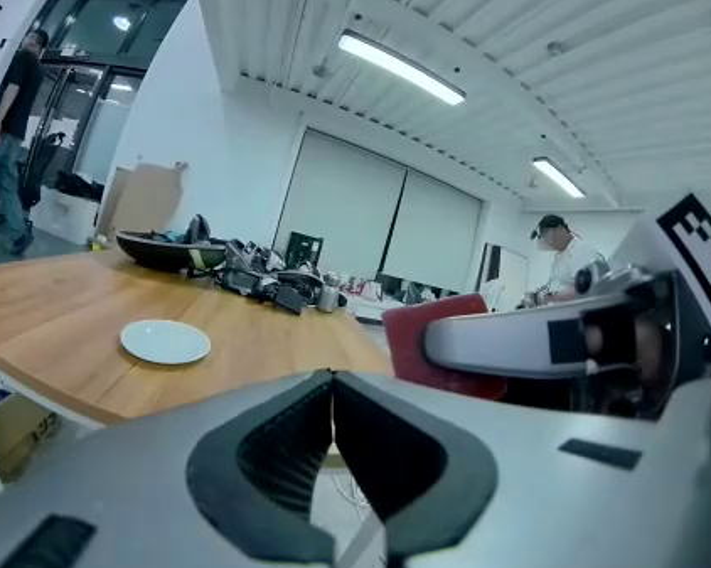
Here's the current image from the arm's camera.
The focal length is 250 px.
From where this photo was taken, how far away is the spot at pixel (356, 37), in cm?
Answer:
Roughly 135.8 cm from the viewpoint.
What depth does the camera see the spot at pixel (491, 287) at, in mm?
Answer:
It's about 3984 mm away.
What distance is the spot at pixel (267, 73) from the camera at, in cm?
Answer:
Close to 240.5 cm.
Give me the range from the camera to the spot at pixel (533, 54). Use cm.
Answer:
About 135.0 cm.
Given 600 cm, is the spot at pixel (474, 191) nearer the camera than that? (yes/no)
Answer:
Yes.
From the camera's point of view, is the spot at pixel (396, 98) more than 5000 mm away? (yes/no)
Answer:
No.
